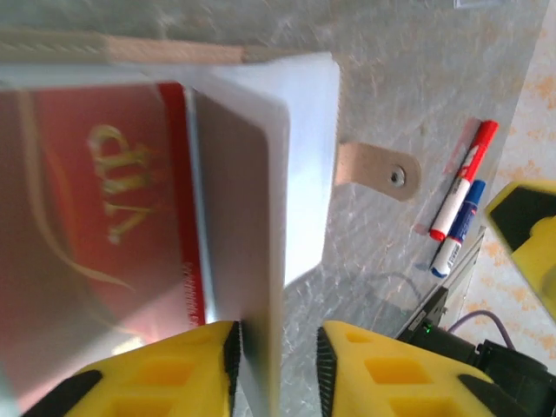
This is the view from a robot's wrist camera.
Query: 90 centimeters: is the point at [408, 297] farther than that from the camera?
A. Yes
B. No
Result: B.
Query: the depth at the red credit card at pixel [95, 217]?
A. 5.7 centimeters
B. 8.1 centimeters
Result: B.
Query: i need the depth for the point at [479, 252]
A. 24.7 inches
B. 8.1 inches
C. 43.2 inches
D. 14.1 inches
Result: A.
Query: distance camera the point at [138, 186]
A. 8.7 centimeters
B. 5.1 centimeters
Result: A.
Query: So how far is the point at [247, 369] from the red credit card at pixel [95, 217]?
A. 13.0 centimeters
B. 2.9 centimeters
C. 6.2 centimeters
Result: C.
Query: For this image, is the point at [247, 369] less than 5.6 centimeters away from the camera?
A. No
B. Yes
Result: A.
